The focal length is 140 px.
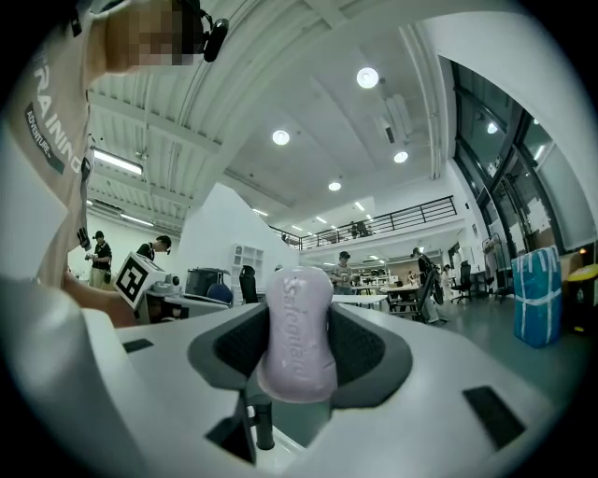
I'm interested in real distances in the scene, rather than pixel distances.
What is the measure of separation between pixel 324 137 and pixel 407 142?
9.970 ft

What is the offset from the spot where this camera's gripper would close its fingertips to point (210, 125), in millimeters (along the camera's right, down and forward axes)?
(-1092, -1392, 1181)

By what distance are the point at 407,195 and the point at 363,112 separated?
12.333ft

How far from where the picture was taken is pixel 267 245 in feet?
15.428

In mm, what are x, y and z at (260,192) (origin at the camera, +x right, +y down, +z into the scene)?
(-2129, -2220, 7136)

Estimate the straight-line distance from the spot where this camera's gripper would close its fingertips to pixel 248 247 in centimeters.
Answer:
411.9

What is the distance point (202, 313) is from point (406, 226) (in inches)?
243.89

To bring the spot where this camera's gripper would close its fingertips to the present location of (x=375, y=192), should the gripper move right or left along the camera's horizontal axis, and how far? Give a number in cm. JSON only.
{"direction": "right", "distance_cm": 345.7}

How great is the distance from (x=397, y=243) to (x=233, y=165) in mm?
7616

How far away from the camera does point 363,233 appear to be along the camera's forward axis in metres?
5.901

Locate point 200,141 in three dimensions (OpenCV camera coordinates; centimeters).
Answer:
(-128.9, -120.4, 138.6)

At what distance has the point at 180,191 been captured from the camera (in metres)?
2.451

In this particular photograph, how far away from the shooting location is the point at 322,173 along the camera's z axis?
6.151m

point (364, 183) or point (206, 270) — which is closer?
point (206, 270)

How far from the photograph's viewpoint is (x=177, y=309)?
15.2 cm

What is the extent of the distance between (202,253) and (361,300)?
305.1 cm

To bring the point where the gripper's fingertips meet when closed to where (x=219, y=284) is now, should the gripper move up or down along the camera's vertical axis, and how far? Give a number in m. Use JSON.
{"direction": "down", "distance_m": 0.791}

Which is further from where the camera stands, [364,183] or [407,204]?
[364,183]

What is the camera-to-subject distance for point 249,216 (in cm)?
427.8

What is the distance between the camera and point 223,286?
213.1cm

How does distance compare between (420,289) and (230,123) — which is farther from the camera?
(420,289)

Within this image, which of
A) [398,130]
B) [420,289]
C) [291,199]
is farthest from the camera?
[291,199]

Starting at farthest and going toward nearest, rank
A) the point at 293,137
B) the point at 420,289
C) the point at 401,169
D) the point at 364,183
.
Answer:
the point at 364,183
the point at 401,169
the point at 293,137
the point at 420,289

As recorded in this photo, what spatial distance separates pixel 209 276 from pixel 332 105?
5.433 metres

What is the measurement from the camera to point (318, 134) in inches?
171.30

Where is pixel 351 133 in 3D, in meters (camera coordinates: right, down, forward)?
(1.826, -3.577, 4.200)

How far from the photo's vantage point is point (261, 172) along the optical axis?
603.7 centimetres
